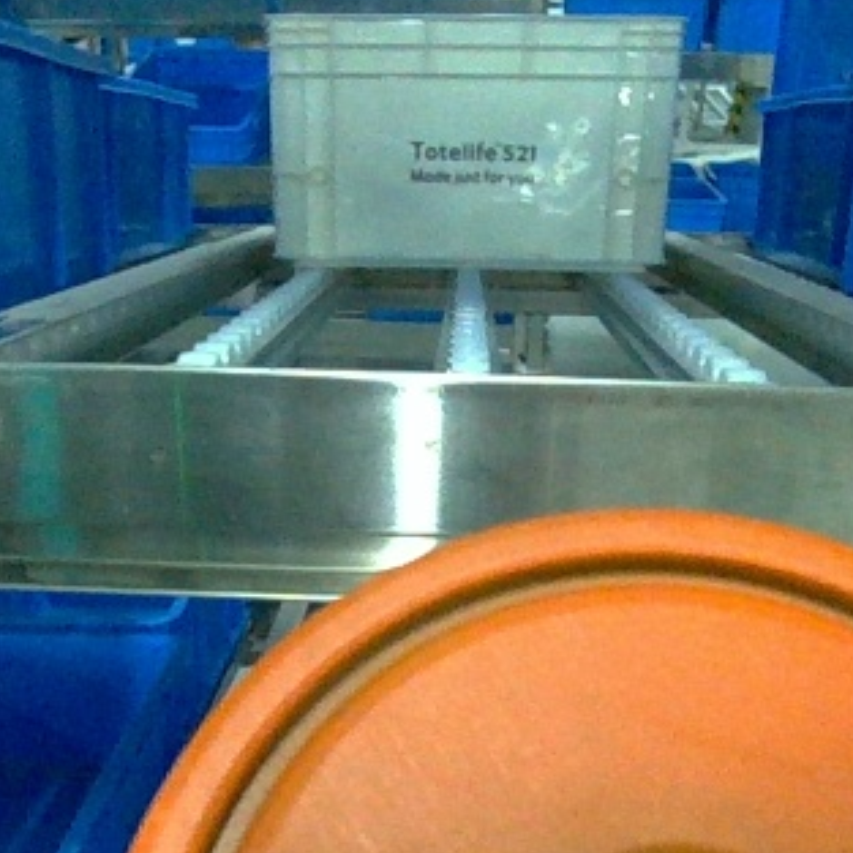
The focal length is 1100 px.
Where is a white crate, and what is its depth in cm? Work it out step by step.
Location: (456, 140)
Edges: (272, 140), (670, 143)
Span in pixels = √((670 - 272)² + (143 - 140)²) = 398 px
True span ≈ 37.0 cm
Distance = focal length · true span / span in pixels = 1100 · 37.0 / 398 = 102.3 cm
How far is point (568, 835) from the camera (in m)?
0.109
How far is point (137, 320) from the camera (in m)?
0.730
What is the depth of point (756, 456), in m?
0.444
